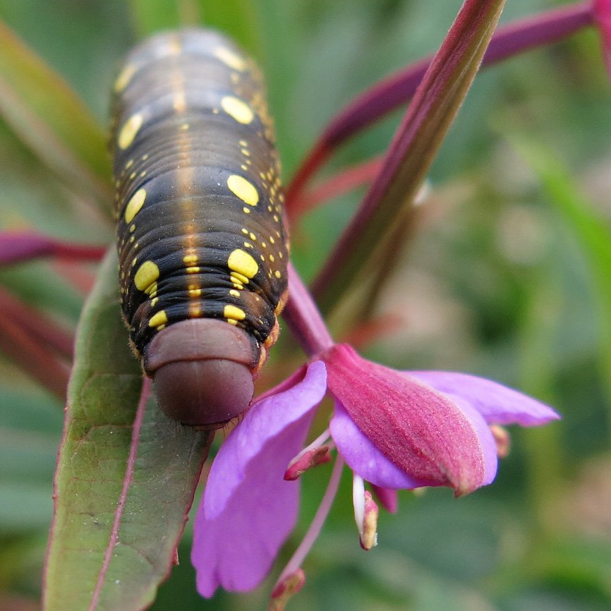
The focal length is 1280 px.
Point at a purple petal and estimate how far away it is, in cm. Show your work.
Position in the image: (254, 489)
Endpoints: (208, 597), (318, 361)
Size in the image = sqrt((318 - 208)^2 + (597 - 361)^2) = 260 px
True size: about 1.8 cm
Distance from the camera = focal length * true size / size in the image = 1280 * 1.8 / 260 = 8.9 cm
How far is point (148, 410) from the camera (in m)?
0.088
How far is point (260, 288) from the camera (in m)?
0.088
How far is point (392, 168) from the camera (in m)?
0.091
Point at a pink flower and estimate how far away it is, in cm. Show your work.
Position in the image: (361, 436)
Endpoints: (196, 519), (506, 387)
Size in the image = sqrt((506 - 196)^2 + (519 - 387)^2) = 337 px
True size: about 2.2 cm
Distance from the camera = focal length * true size / size in the image = 1280 * 2.2 / 337 = 8.4 cm
